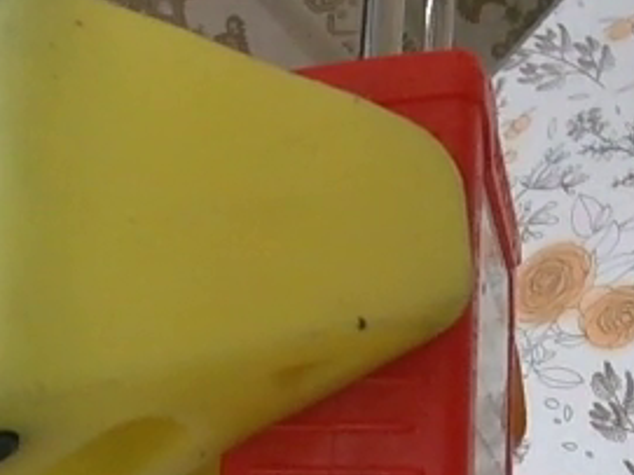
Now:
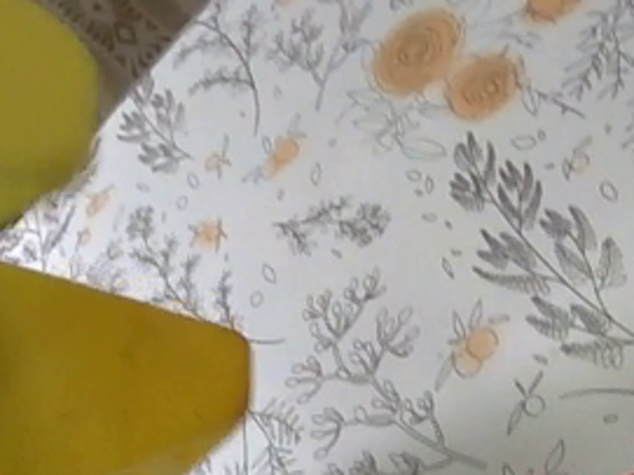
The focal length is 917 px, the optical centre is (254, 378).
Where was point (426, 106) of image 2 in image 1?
[561, 335]
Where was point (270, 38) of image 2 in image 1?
hidden
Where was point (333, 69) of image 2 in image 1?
hidden
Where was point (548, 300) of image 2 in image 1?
out of view
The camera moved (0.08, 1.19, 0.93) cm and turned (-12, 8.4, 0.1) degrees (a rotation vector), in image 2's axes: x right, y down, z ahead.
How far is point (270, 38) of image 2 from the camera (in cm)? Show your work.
Match in image 1: hidden, so can't triangulate
Depth ~ 42.5 cm
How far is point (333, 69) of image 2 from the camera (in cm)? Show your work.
Match in image 1: hidden, so can't triangulate
Depth ~ 39.0 cm
